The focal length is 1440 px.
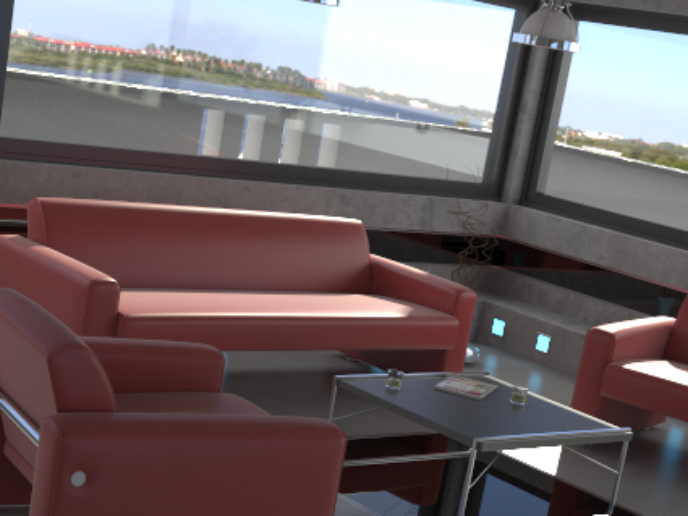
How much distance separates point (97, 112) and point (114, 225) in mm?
1149

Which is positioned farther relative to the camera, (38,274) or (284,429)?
(38,274)

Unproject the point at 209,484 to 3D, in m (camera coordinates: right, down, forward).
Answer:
(-0.43, 0.73, 4.56)

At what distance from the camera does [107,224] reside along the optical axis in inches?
299

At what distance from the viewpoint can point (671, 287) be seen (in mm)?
9575

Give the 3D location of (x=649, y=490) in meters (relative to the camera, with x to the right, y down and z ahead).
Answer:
(1.54, 1.18, 7.19)

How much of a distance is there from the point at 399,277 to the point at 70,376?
14.2 ft

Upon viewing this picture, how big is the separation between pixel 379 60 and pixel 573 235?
6.08ft

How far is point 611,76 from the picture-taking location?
10.3m

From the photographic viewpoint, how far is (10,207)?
320 inches

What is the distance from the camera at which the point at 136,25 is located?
28.1 ft

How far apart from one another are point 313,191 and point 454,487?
3282 millimetres

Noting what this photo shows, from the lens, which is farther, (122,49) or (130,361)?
(122,49)

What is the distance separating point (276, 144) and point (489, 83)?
1.94 m

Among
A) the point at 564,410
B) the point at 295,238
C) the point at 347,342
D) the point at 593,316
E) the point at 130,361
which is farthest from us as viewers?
the point at 593,316

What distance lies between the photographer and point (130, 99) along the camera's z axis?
340 inches

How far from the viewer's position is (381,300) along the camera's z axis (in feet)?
27.5

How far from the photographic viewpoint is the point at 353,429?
7.38 meters

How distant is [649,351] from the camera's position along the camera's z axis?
26.6 ft

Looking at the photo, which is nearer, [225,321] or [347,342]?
[225,321]

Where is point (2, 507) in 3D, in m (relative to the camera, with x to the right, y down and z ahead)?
(-1.30, 0.95, 5.40)

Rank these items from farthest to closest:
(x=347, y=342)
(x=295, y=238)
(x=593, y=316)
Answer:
(x=593, y=316), (x=295, y=238), (x=347, y=342)

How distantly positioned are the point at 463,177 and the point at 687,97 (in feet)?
5.59
